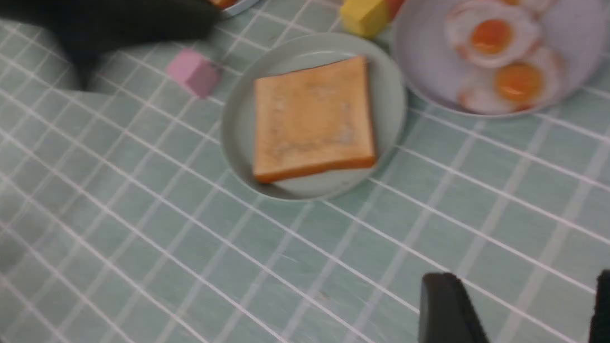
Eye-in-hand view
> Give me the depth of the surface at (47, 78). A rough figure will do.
The surface at (47, 78) sits about 68 cm away.
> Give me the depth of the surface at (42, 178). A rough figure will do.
The surface at (42, 178) sits about 60 cm away.
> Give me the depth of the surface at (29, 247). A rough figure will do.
The surface at (29, 247) sits about 56 cm away.
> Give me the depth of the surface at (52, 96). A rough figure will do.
The surface at (52, 96) sits about 66 cm away.
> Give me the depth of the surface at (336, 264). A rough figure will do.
The surface at (336, 264) sits about 44 cm away.
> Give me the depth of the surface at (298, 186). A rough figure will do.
The surface at (298, 186) sits about 48 cm away.
